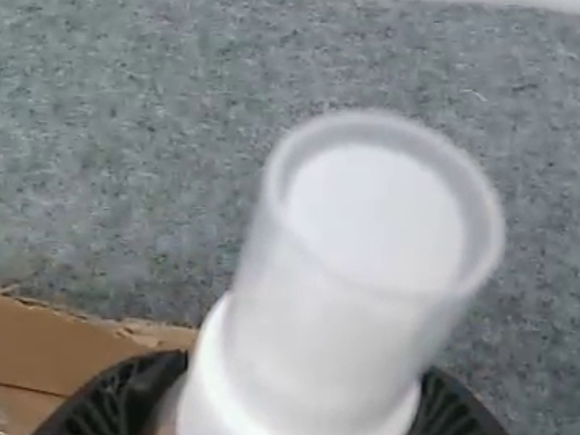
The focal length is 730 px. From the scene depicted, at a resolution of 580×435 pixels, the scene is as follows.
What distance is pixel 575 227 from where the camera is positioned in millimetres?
248

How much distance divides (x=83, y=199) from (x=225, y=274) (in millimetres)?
54

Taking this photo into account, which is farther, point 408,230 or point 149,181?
point 149,181

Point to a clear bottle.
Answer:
(338, 268)

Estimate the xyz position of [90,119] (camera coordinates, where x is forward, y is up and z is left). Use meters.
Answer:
(0.262, 0.035, 0.070)

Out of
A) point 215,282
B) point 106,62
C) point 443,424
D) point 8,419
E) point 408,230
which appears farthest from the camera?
point 106,62

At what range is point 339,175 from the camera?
0.246ft

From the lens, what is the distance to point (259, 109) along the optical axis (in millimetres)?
269

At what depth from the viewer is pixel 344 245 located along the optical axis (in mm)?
72

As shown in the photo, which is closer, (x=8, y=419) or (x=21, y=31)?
(x=8, y=419)

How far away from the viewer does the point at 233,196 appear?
247 millimetres

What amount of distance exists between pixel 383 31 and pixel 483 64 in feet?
0.137

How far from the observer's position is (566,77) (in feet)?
0.942

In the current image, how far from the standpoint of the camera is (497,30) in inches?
11.81

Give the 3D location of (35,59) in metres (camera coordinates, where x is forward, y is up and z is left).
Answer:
(0.276, 0.058, 0.094)

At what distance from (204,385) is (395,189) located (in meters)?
0.036

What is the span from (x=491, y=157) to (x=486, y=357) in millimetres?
79

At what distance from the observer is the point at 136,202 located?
0.244 m
